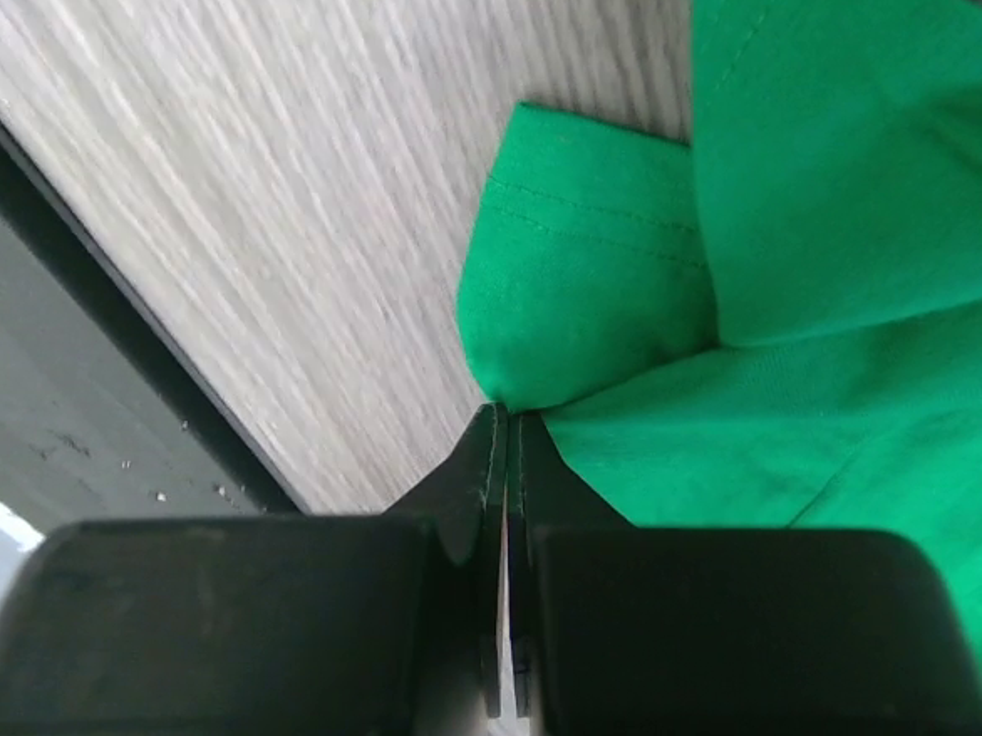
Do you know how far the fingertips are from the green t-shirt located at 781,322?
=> around 6.2 centimeters
